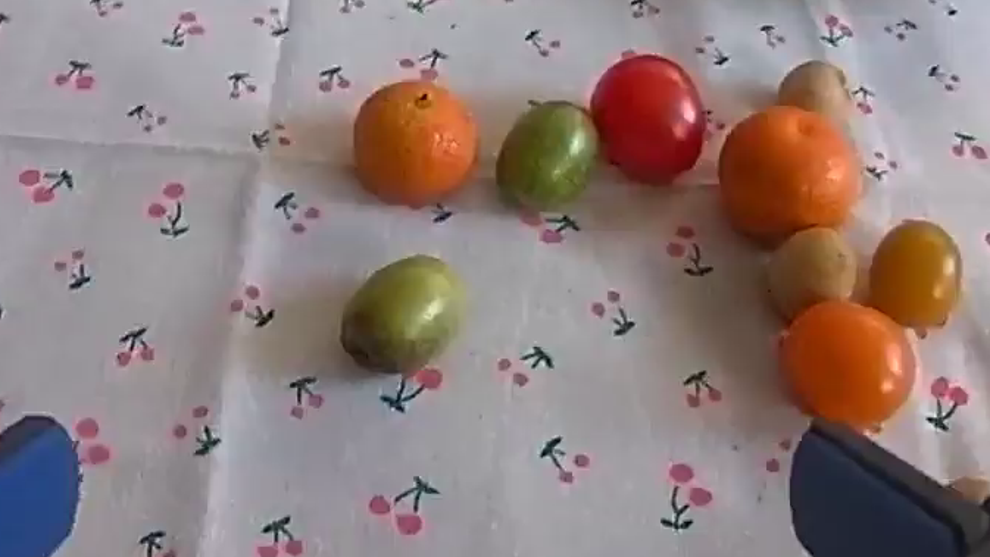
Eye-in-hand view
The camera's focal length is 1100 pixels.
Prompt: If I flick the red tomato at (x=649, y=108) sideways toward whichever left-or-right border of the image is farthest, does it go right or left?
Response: left

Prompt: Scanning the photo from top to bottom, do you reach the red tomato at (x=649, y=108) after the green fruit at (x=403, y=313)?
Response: no

